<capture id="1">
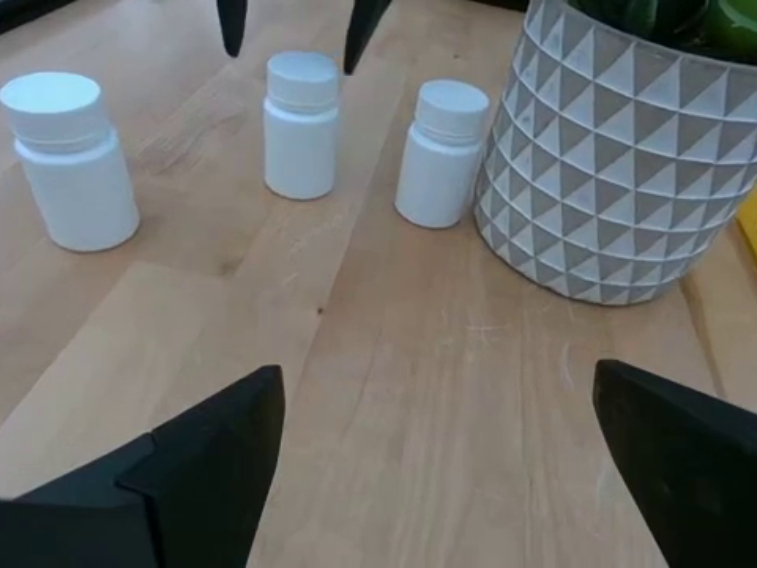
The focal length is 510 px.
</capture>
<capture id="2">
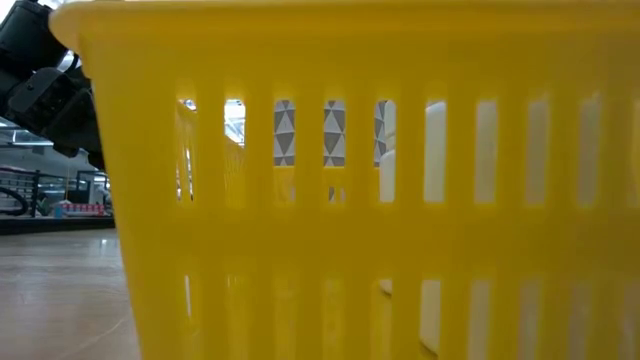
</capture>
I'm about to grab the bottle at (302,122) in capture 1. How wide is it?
39 millimeters
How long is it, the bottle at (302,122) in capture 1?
77 millimeters
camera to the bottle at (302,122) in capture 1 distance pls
253 millimeters
